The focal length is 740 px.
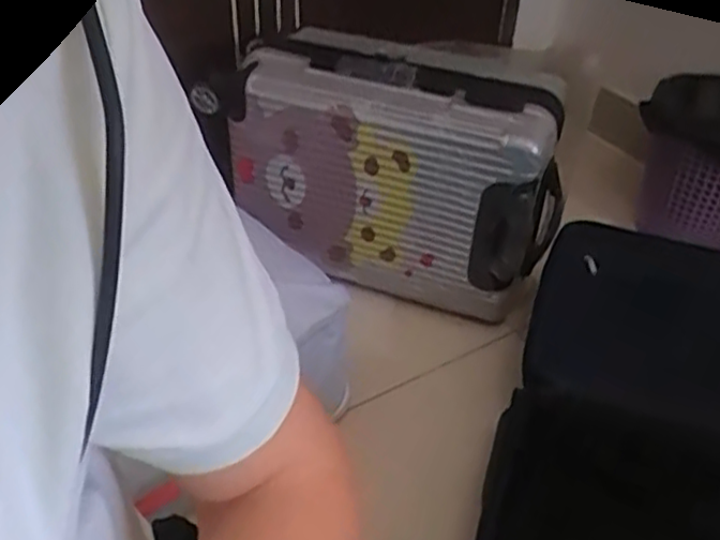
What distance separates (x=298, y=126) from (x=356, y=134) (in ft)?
0.312

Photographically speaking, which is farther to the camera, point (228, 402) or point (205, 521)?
point (205, 521)

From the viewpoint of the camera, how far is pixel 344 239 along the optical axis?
1140mm

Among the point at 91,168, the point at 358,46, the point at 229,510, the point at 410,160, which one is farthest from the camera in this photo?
the point at 358,46

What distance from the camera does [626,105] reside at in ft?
4.152

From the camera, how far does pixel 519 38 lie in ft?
5.000

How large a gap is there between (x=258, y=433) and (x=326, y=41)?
0.968 meters

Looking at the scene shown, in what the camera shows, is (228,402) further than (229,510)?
No

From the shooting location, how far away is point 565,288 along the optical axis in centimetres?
110.6

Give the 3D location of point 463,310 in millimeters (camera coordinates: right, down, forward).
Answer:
(156, 61, 1123)

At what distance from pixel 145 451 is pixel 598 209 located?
144.6 centimetres

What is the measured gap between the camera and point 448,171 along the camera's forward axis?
3.309 feet

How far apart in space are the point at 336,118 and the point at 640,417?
1.834 ft

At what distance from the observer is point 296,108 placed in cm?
108.0

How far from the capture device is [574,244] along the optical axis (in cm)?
107.7

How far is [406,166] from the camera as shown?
1035 millimetres

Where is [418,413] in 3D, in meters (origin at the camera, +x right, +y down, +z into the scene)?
(0.086, 0.211, 1.099)

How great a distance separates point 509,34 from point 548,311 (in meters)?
0.774

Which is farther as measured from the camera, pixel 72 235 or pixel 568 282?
pixel 568 282

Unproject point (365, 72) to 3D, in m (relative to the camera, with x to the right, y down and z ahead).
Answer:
(0.008, -0.283, 1.064)

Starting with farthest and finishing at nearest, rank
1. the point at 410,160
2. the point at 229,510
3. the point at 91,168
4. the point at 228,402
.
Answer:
the point at 410,160, the point at 229,510, the point at 228,402, the point at 91,168

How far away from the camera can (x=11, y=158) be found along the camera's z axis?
20.7cm

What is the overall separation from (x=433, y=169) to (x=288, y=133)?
0.725 ft
